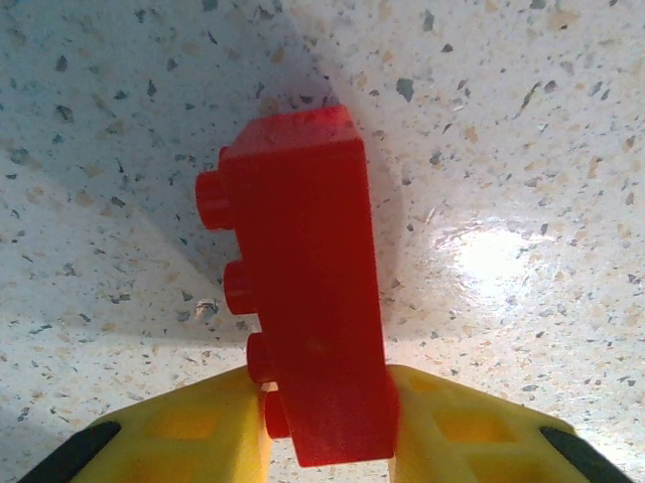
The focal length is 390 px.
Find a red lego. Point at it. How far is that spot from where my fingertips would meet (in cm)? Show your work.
Where the fingertips would meet: at (327, 384), depth ≈ 9.3 cm
Red lego: at (287, 186), depth ≈ 5.7 cm
Ahead = object depth - fingertip depth = 5.7 - 9.3 = -3.6 cm
Right of the fingertips ≈ -0.6 cm
Down from the fingertips ≈ -4.2 cm
Distance = √(ahead² + right² + down²) = √((-3.6)² + (-0.6)² + (-4.2)²) = 5.6 cm
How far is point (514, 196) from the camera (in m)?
0.086
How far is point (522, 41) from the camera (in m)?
0.072
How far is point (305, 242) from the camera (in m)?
0.060
